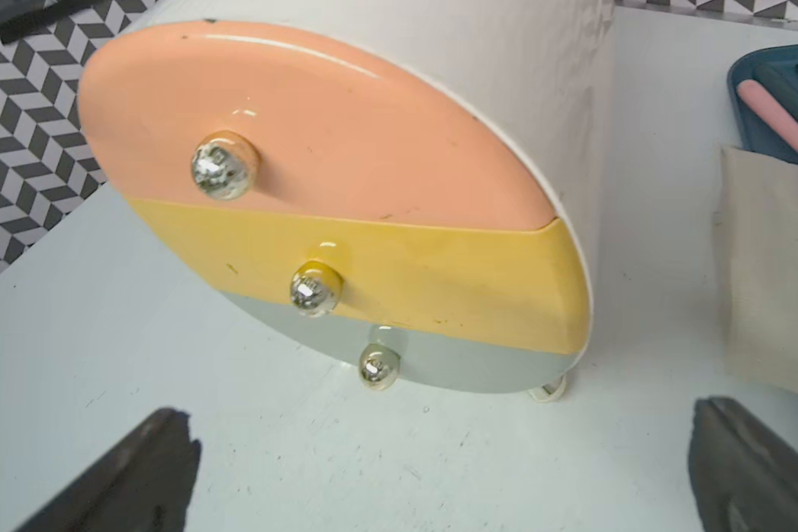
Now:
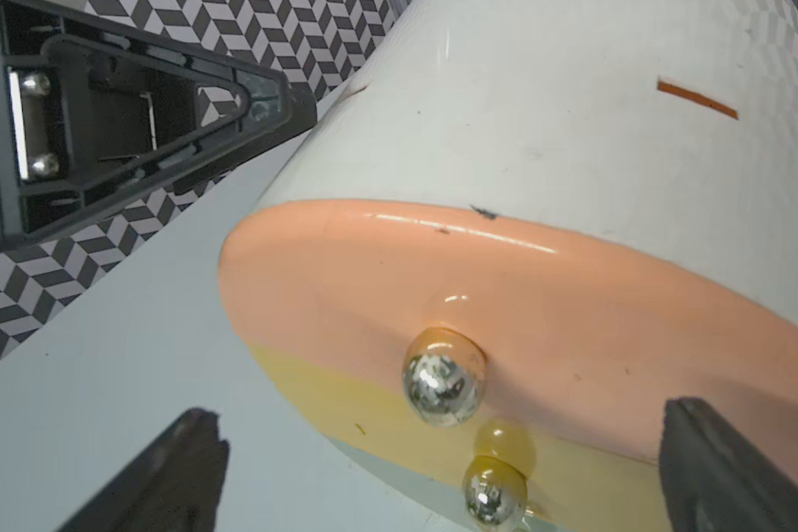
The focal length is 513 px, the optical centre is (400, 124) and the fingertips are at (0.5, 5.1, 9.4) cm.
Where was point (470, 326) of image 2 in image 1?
[247, 130]
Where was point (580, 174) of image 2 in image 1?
out of view
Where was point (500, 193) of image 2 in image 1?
[221, 3]
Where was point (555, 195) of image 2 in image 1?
[263, 4]
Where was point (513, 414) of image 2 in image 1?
[301, 206]
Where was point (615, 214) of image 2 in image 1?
[297, 10]
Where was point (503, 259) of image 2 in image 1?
[225, 56]
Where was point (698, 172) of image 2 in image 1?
out of view
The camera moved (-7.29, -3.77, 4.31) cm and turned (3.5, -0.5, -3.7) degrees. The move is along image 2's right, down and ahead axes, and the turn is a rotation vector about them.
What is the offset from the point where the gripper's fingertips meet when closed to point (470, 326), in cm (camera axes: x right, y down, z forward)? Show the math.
Same point in image 1: (247, 130)
Lens distortion: small
Corrected for the turn = (247, 130) rotated by (-3.5, 0.5, 3.7) degrees = (250, 152)
Parallax in x = 250 - 470 = -220 px
Pixels from centre = 250 - 400 = -150 px
Depth = (focal length * move right - pixels from centre * move ahead) / parallax = (513 * (-7.29) - (-150) * 4.31) / (-220) = (-3739.77 - (-646.5)) / (-220) = -3093.27 / (-220) = 14.1 cm
Right of the camera: about 1.9 cm
Down from the camera: about 5.2 cm
Offset = (right, down, depth) - fingertips = (1.9, 5.2, 14.1) - (0.5, 5.1, 9.4) = (1.4, 0.1, 4.7) cm
Would closing now pinch that exact spot? no
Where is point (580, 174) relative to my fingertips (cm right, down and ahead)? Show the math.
Same point in image 1: out of view, so can't triangulate
Estimated depth: about 11.9 cm
Right of the camera = (x - centre x) * depth / focal length = (580 - 400) * 11.9 / 513 = 4.2 cm
Down from the camera = (y - centre y) * depth / focal length = (174 - 124) * 11.9 / 513 = 1.2 cm
Offset = (right, down, depth) - fingertips = (4.2, 1.2, 11.9) - (0.5, 5.1, 9.4) = (3.7, -3.9, 2.5) cm
Would closing now pinch that exact spot? no
